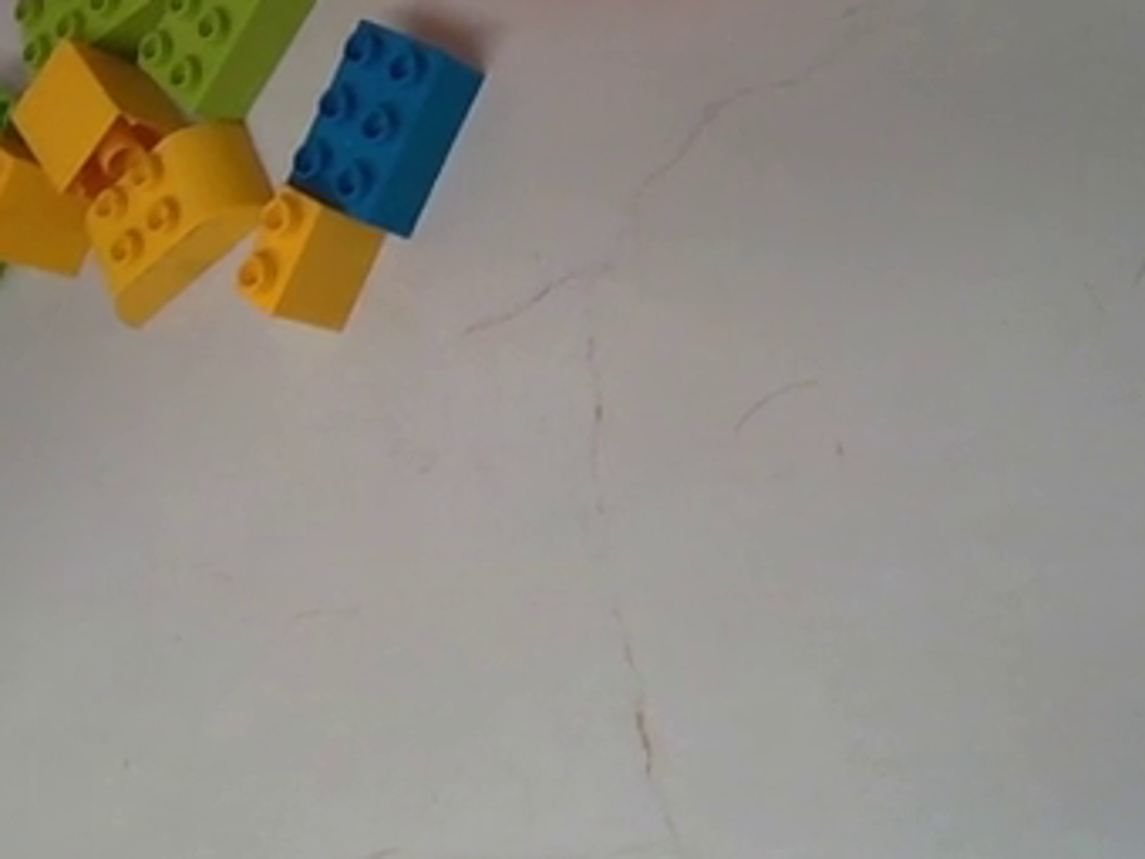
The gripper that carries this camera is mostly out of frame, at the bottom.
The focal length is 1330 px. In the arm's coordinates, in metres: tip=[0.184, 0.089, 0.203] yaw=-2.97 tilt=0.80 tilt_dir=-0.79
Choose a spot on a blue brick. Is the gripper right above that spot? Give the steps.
Blue brick: pixel (399, 102)
Spot straight below the gripper: (1035, 686)
Gap right in the image ≈ -0.144 m
Gap up in the image ≈ 0.142 m
Image right, in the arm's axes = (cos(yaw), sin(yaw)) = (cos(-2.97), sin(-2.97)) = (-0.985, -0.171)
Image up, in the arm's axes = (-sin(yaw), cos(yaw)) = (0.171, -0.985)
Move = gap right · image right + gap up · image up = -0.144 · (-0.985, -0.171) + 0.142 · (0.171, -0.985) = (0.166, -0.115) m
Goal = tip + move = (0.184, 0.089) + (0.166, -0.115) = (0.350, -0.026) m
Length of the move = √(0.166² + (-0.115)²) = 0.202 m
Lined up (within 0.02 m)? 0.202 ≥ 0.02, so no
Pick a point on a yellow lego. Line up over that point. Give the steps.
Yellow lego: pixel (308, 264)
Spot straight below the gripper: (1035, 686)
Gap right in the image ≈ -0.170 m
Gap up in the image ≈ 0.102 m
Image right, in the arm's axes = (cos(yaw), sin(yaw)) = (cos(-2.97), sin(-2.97)) = (-0.985, -0.171)
Image up, in the arm's axes = (-sin(yaw), cos(yaw)) = (0.171, -0.985)
Move = gap right · image right + gap up · image up = -0.170 · (-0.985, -0.171) + 0.102 · (0.171, -0.985) = (0.185, -0.071) m
Goal = tip + move = (0.184, 0.089) + (0.185, -0.071) = (0.369, 0.018) m
Length of the move = √(0.185² + (-0.071)²) = 0.198 m
Lined up before the move (within 0.02 m)? 0.198 ≥ 0.02, so no
